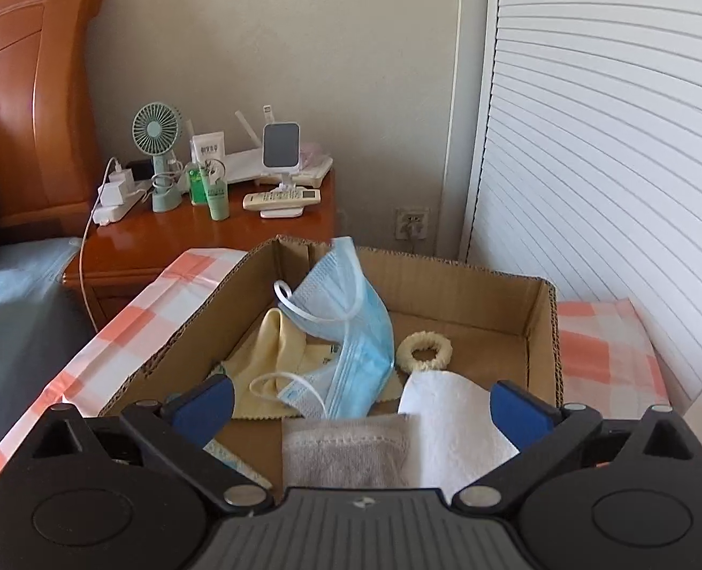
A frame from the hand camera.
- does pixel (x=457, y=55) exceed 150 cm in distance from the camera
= Nope.
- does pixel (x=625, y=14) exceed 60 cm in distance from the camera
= Nope.
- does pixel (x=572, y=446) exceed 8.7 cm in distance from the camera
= Nope.
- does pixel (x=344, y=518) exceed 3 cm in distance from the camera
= Yep.
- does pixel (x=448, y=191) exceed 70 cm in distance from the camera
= Yep.
